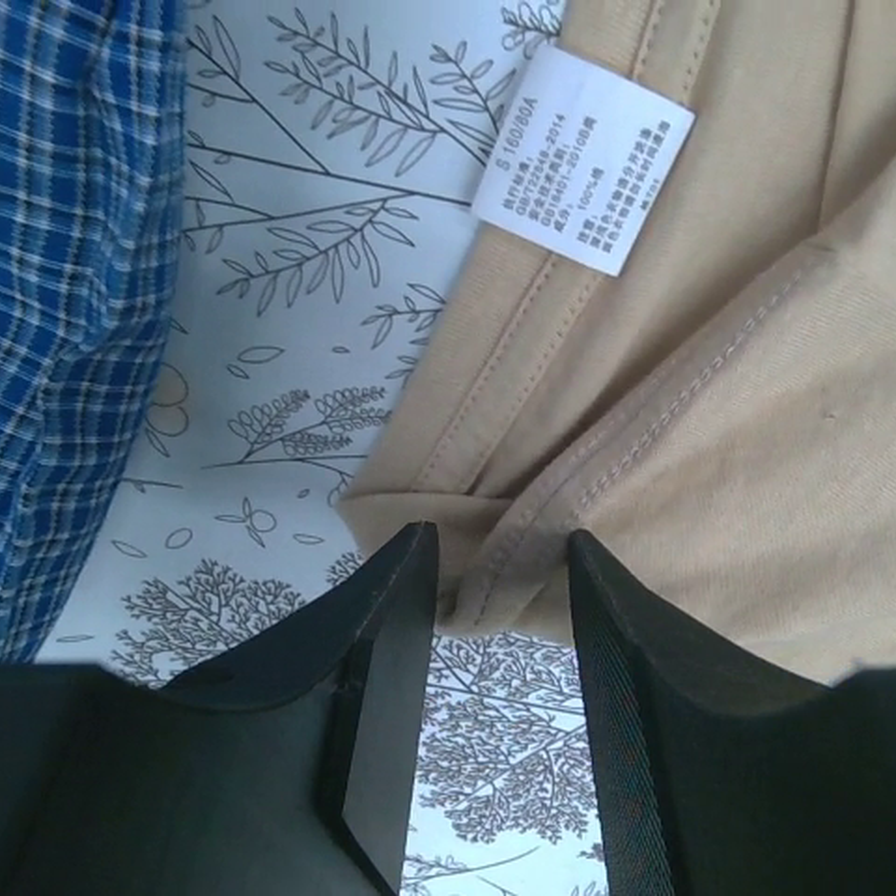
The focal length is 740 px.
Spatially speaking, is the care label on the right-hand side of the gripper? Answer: Yes
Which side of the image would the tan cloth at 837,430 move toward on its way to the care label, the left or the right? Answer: Left
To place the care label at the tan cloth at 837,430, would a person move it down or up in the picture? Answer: Down
